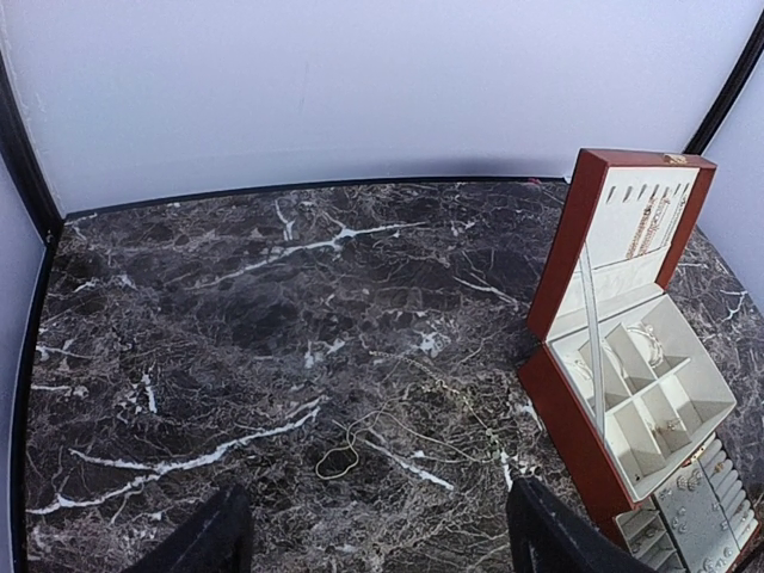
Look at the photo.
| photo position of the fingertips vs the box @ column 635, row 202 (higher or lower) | lower |
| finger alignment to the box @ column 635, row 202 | right 23.5 cm, then up 3.1 cm |
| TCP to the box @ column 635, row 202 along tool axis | 25.7 cm |
